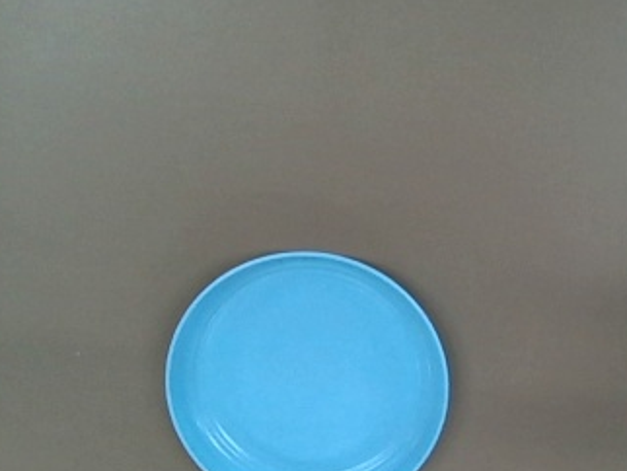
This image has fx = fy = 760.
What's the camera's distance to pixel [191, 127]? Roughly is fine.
21in
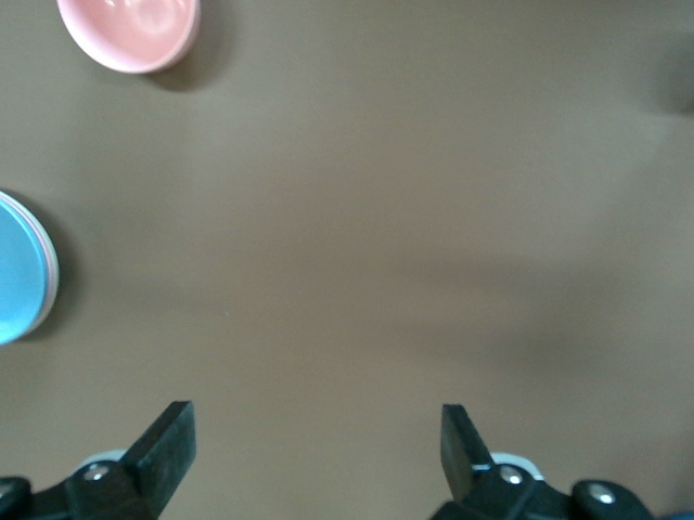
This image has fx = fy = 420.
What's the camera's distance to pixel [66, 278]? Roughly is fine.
21in
